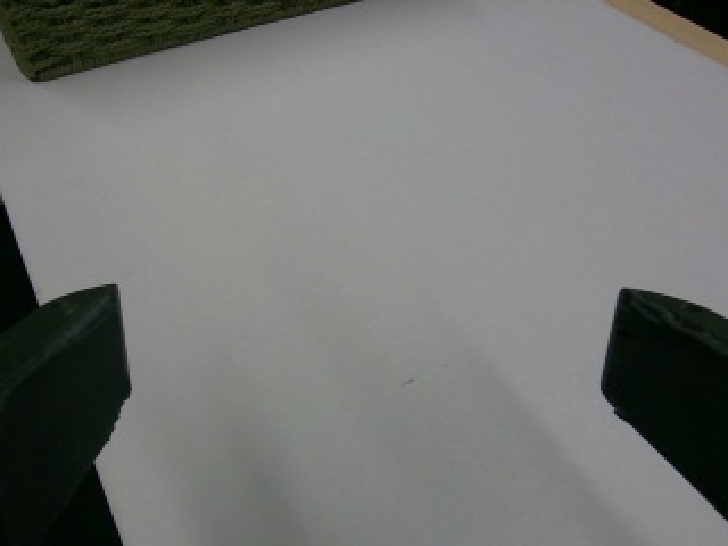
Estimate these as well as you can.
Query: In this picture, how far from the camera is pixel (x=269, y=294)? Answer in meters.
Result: About 0.226 meters.
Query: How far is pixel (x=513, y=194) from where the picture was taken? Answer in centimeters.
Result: About 28.6 centimeters.
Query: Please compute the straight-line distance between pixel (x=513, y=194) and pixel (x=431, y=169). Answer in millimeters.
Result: About 48 millimeters.
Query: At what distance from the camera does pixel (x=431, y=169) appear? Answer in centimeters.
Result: About 29.1 centimeters.
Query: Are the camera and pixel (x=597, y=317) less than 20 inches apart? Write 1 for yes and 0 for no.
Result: 1
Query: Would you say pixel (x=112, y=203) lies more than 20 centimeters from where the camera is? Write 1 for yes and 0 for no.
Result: 1
